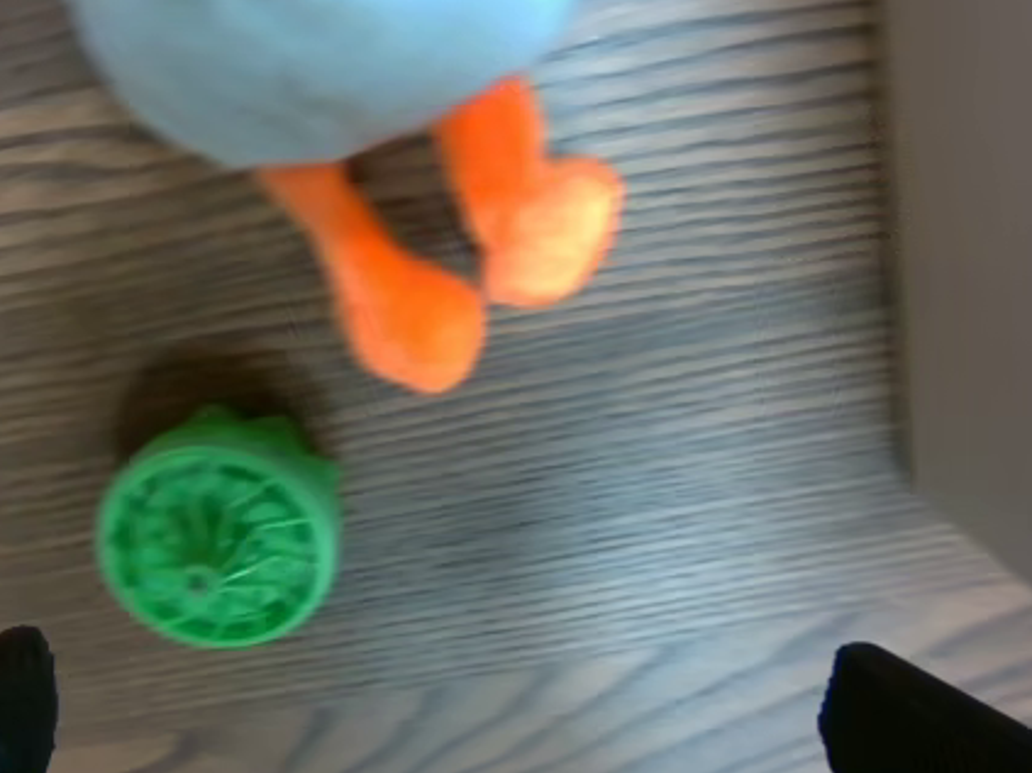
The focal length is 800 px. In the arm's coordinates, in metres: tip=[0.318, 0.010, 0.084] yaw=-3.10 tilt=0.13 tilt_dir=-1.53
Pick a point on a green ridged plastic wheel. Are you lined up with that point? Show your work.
Green ridged plastic wheel: at (223, 498)
Where the gripper would land: (442, 404)
Offset right in the image ≈ -0.046 m
Offset up in the image ≈ -0.012 m
Image right, in the arm's axes = (cos(yaw), sin(yaw)) = (cos(-3.10), sin(-3.10)) = (-0.999, -0.042)
Image up, in the arm's axes = (-sin(yaw), cos(yaw)) = (0.042, -0.999)
Move = offset right * image right + offset up * image up = -0.046 * (-0.999, -0.042) + (-0.012) * (0.042, -0.999) = (0.045, 0.014) m
Goal = tip + move = (0.318, 0.010) + (0.045, 0.014) = (0.363, 0.024) m
Length of the move = sqrt(0.045^2 + 0.014^2) = 0.047 m
Lined up (within 0.02 m)? 0.047 >= 0.02, so no
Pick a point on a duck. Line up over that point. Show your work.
Duck: at (286, 57)
Where the gripper would land: (442, 404)
Offset right in the image ≈ -0.020 m
Offset up in the image ≈ 0.070 m
Image right, in the arm's axes = (cos(yaw), sin(yaw)) = (cos(-3.10), sin(-3.10)) = (-0.999, -0.042)
Image up, in the arm's axes = (-sin(yaw), cos(yaw)) = (0.042, -0.999)
Move = offset right * image right + offset up * image up = -0.020 * (-0.999, -0.042) + 0.070 * (0.042, -0.999) = (0.023, -0.069) m
Goal = tip + move = (0.318, 0.010) + (0.023, -0.069) = (0.341, -0.059) m
Length of the move = sqrt(0.023^2 + (-0.069)^2) = 0.073 m
Lined up to begin with (within 0.02 m)? 0.073 >= 0.02, so no
